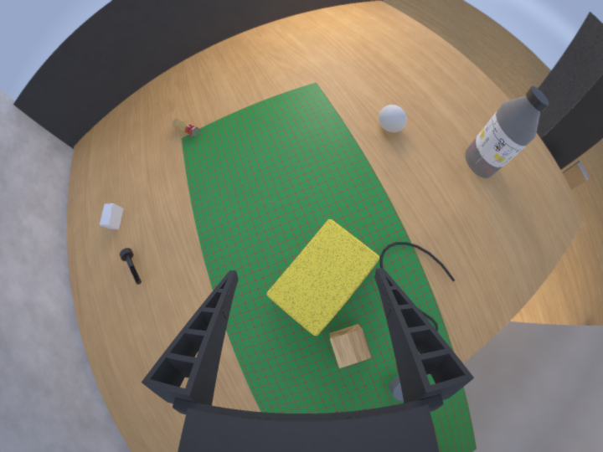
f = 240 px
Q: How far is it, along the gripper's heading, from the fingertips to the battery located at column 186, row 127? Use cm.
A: 27.3cm
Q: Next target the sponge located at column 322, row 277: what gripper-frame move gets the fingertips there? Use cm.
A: right: 1.9cm, down: 6.1cm, forward: 6.2cm
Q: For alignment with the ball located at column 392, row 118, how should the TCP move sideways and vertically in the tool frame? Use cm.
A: right: 12.3cm, up: 8.9cm
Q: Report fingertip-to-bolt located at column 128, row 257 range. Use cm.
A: 31.6cm
